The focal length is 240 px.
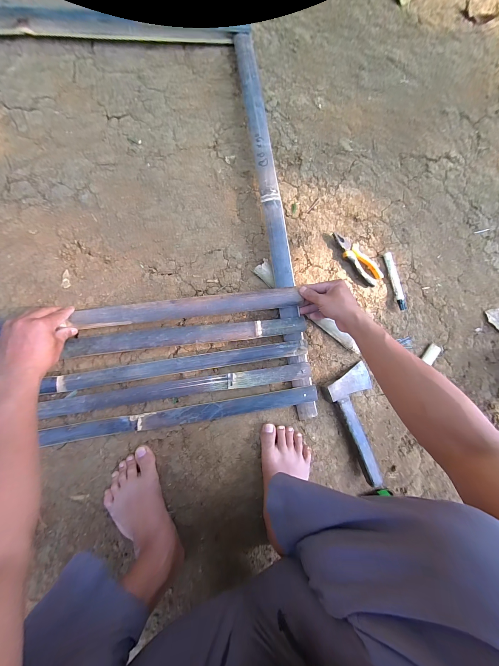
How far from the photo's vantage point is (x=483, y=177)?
68.6cm

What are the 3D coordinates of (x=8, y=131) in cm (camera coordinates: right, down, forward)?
(-51.4, -43.0, 52.0)

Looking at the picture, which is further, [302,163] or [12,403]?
[302,163]

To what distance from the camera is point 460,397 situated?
0.315m

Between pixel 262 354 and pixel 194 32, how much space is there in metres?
0.760

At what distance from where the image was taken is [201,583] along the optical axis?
0.504 m

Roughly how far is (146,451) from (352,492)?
0.474m

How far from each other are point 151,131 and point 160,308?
1.370 ft

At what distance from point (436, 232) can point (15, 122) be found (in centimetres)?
102.3

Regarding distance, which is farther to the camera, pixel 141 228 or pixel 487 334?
pixel 487 334

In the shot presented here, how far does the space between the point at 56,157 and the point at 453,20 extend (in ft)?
3.811

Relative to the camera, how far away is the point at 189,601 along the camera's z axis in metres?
0.495

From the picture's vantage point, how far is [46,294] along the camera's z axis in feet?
1.624

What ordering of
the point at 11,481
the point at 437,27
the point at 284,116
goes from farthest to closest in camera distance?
the point at 437,27 → the point at 284,116 → the point at 11,481

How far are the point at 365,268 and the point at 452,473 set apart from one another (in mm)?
448

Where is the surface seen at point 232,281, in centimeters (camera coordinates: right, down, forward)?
(-3.8, -11.5, 54.9)

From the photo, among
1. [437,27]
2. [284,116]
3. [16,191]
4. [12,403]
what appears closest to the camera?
[12,403]

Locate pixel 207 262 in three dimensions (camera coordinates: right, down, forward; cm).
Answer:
(-9.5, -15.9, 54.6)

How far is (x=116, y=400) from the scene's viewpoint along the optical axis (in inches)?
19.15

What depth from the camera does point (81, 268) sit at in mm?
515

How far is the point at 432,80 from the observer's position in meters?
0.682

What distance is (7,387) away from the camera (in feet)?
1.133

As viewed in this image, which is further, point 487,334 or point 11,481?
point 487,334
